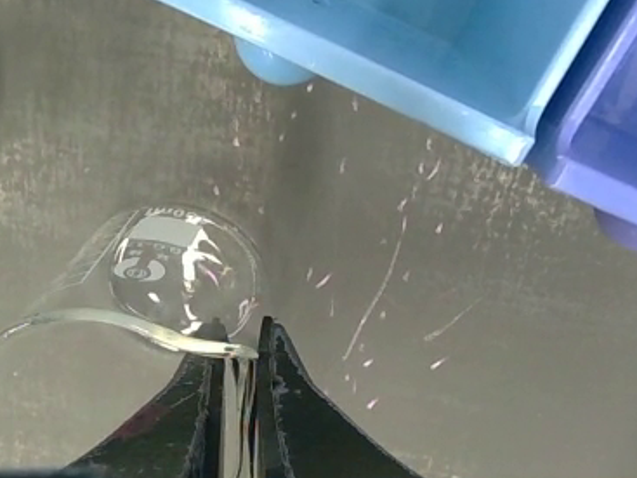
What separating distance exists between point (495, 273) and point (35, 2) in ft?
0.442

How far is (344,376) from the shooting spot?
19.6cm

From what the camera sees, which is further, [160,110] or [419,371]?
[419,371]

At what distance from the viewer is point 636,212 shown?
0.091m

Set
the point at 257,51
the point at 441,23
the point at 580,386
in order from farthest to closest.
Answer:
the point at 580,386 → the point at 441,23 → the point at 257,51

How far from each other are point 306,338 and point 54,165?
0.274 ft

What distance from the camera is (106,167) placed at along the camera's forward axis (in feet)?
0.580

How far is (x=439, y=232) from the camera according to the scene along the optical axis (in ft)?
0.584

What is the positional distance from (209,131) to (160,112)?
0.52 inches

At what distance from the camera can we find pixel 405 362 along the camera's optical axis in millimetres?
193

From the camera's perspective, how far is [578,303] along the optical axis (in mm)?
183

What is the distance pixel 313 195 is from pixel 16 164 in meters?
0.081

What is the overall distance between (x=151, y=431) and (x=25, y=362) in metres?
0.135

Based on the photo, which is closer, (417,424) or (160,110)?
(160,110)

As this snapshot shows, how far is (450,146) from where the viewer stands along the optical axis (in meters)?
0.169

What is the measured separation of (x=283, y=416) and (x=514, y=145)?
0.047 meters

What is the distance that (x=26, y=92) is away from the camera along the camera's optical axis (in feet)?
0.559

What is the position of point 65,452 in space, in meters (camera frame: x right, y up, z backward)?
(-0.083, -0.070, -0.214)

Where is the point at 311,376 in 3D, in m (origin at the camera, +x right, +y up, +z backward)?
(-0.002, -0.040, -0.197)

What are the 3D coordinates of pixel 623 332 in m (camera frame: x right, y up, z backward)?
(0.080, -0.025, -0.185)

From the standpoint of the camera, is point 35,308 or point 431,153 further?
point 35,308

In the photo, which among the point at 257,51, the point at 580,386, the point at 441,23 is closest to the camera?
the point at 257,51

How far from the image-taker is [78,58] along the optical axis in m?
0.166
